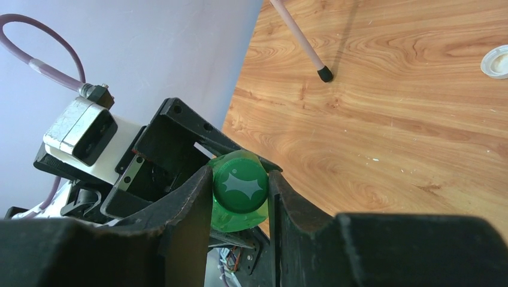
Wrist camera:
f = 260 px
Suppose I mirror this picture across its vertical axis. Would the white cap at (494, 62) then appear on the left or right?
left
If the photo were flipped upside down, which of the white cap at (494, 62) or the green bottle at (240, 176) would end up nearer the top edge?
the green bottle
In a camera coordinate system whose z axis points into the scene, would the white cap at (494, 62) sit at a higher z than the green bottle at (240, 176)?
yes
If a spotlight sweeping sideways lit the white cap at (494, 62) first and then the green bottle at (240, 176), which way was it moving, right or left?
left
